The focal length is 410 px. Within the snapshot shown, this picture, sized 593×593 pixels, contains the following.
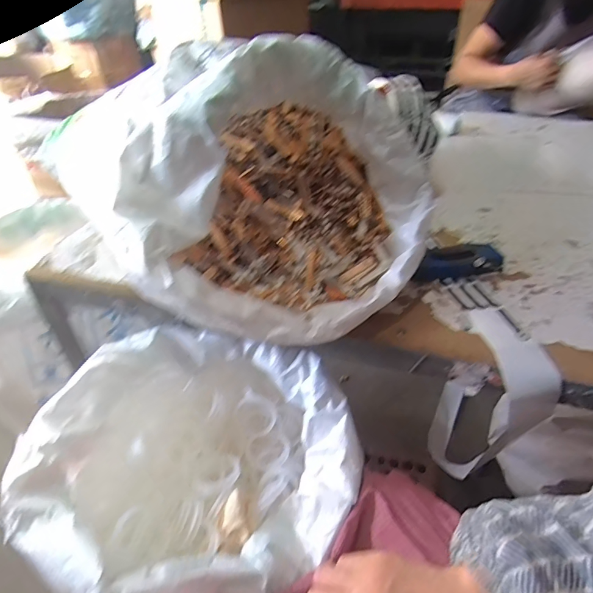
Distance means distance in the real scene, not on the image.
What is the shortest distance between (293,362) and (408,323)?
16.6cm

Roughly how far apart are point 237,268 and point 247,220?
0.089m

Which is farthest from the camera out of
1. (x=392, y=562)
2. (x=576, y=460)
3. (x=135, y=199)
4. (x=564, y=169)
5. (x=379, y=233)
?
(x=564, y=169)

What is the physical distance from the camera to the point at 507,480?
93.6cm

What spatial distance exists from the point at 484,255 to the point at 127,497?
0.568 m

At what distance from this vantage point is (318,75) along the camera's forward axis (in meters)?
0.492

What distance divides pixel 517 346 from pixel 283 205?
0.360 m

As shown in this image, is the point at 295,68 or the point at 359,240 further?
the point at 359,240

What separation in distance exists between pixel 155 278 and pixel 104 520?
0.290 m

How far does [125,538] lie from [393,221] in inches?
19.35

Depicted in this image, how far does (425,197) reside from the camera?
53.7 cm

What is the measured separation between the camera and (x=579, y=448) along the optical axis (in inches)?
34.68

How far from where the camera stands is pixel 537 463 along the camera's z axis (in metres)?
0.905

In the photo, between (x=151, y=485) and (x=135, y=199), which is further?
(x=151, y=485)

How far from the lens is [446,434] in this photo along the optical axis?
1.140 meters

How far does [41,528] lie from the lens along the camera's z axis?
1.312 ft

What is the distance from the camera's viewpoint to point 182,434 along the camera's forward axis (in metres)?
0.554

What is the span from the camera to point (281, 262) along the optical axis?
0.532m

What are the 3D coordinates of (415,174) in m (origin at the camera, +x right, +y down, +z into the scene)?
(0.155, -0.160, 0.533)

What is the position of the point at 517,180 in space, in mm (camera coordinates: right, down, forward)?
(595, -314, 1097)

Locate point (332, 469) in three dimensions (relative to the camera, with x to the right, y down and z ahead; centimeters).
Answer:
(4.4, 21.3, 50.0)

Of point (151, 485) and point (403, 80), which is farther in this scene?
point (403, 80)

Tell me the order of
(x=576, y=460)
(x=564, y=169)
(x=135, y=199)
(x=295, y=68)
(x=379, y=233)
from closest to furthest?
(x=135, y=199)
(x=295, y=68)
(x=379, y=233)
(x=576, y=460)
(x=564, y=169)
